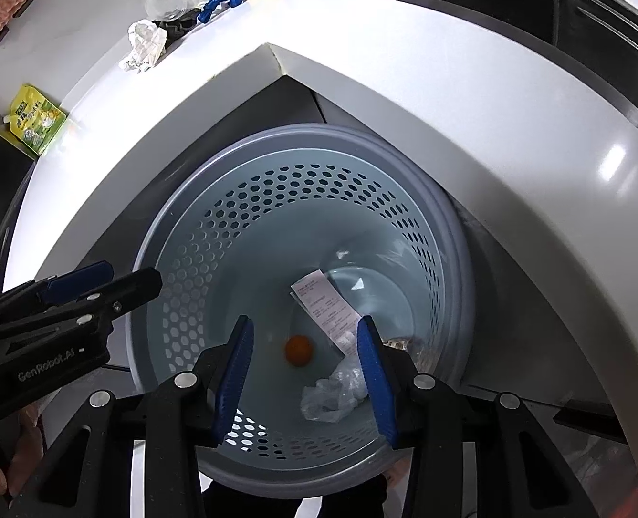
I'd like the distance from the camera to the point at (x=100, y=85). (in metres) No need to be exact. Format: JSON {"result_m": 0.40}
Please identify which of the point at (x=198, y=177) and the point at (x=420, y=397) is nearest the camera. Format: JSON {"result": "point at (x=420, y=397)"}
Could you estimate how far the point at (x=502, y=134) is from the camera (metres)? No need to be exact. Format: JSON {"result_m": 0.09}
